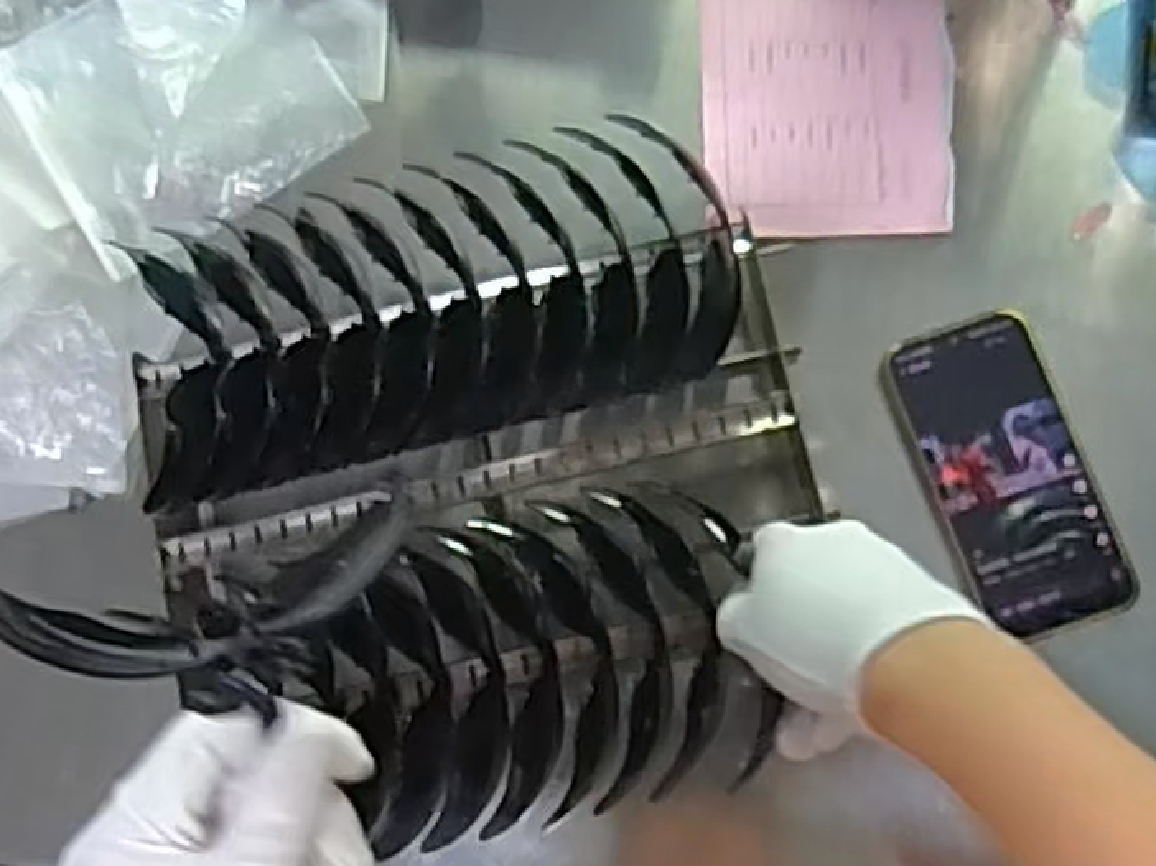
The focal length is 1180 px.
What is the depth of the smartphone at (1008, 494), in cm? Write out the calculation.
Edges: (939, 330), (1071, 626)
Physical span parallel to the image plane ≈ 15.8 cm
Span in the image = √((1071 − 939)² + (626 − 330)²) = 324 px
Distance from the camera = focal length × physical span ÷ span in the image = 1180 × 15.8 ÷ 324 = 57.5 cm
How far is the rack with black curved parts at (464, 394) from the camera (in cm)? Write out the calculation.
Edges: (394, 178), (558, 825)
Physical span parallel to the image plane ≈ 31.3 cm
Span in the image = √((558 − 394)² + (825 − 178)²) = 667 px
Distance from the camera = focal length × physical span ÷ span in the image = 1180 × 31.3 ÷ 667 = 55.4 cm
